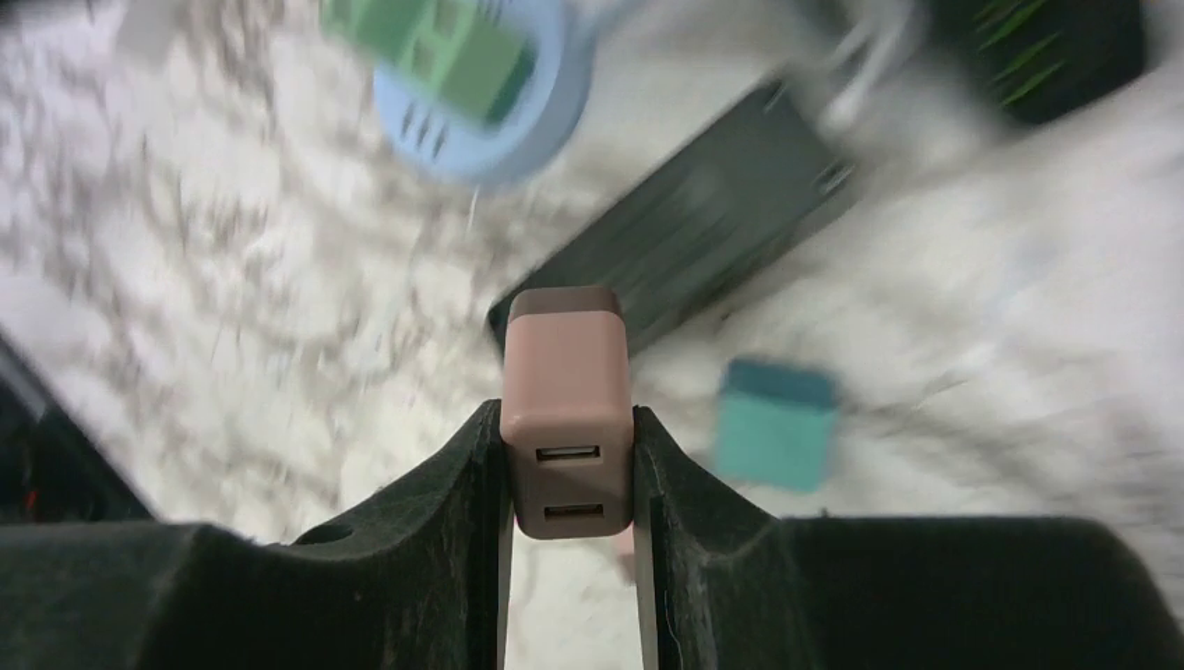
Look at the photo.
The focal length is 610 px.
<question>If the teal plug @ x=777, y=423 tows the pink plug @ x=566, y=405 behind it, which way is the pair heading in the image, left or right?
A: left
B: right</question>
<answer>B</answer>
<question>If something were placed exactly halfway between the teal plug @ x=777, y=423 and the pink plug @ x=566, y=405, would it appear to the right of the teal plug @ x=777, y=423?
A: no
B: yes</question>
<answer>A</answer>
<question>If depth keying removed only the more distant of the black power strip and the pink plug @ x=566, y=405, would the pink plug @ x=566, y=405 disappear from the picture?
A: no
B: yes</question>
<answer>A</answer>
